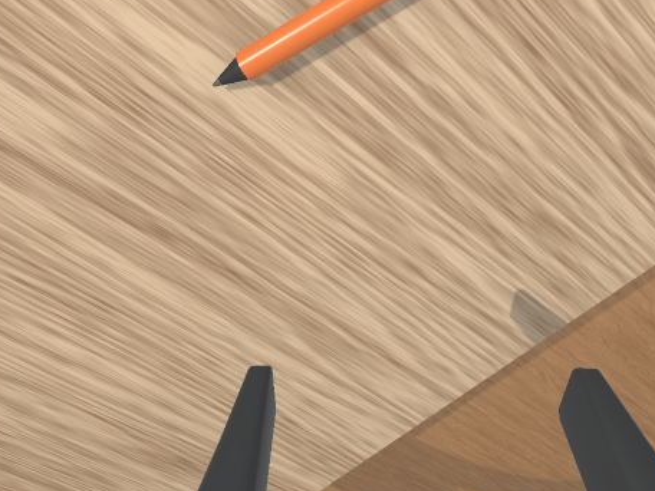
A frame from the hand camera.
So is pixel x=404, y=438 further from the camera than 3 m, would you say? Answer yes or no.
no

What is the direct line distance between pixel x=36, y=172 and pixel x=131, y=62 (m)?
0.062 m

Kindly provide the distance between pixel x=570, y=197 and pixel x=437, y=114. (Unit: m)
0.065 m

Find the depth of pixel x=437, y=114. (Unit: m)
0.210 m

Report the depth value at pixel x=36, y=172. (Unit: m)
0.228 m

